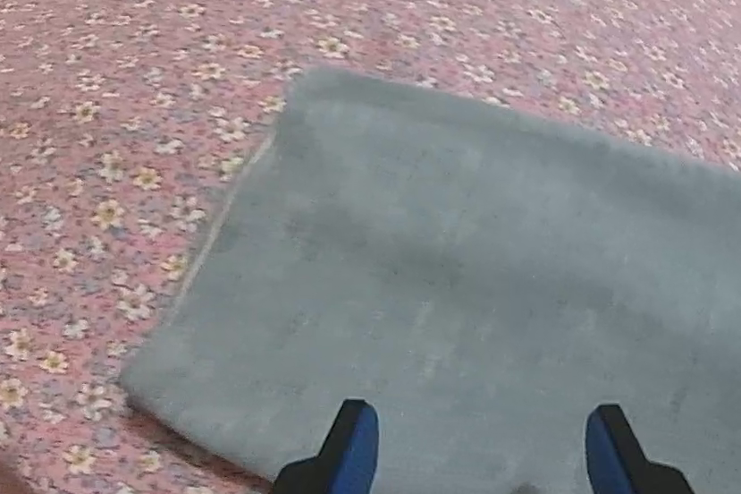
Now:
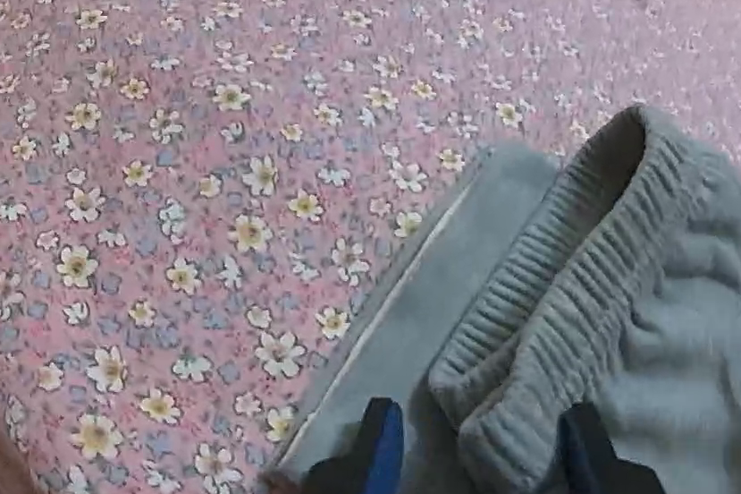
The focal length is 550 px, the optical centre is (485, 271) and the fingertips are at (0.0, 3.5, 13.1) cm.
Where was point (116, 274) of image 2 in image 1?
[19, 273]
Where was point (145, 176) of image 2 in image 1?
[31, 194]
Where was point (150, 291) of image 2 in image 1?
[43, 279]
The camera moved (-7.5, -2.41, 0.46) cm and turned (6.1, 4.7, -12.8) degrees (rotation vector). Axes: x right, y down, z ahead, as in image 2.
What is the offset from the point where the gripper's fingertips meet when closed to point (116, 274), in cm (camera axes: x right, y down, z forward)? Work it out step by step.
Same point in image 1: (19, 273)
Lens distortion: too large to triangulate
Estimated depth: about 12.6 cm
Right of the camera: about -10.1 cm
Down from the camera: about 0.1 cm
Offset = (right, down, depth) - fingertips = (-10.1, 0.1, 12.6) - (0.0, 3.5, 13.1) = (-10.1, -3.4, -0.5) cm
Would the fingertips close on that exact spot? no
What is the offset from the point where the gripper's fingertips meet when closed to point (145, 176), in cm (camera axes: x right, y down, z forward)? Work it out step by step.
Same point in image 1: (31, 194)
Lens distortion: too large to triangulate
Estimated depth: about 14.3 cm
Right of the camera: about -10.4 cm
Down from the camera: about -2.9 cm
Offset = (right, down, depth) - fingertips = (-10.4, -2.9, 14.3) - (0.0, 3.5, 13.1) = (-10.4, -6.4, 1.2) cm
Would the fingertips close on that exact spot? no
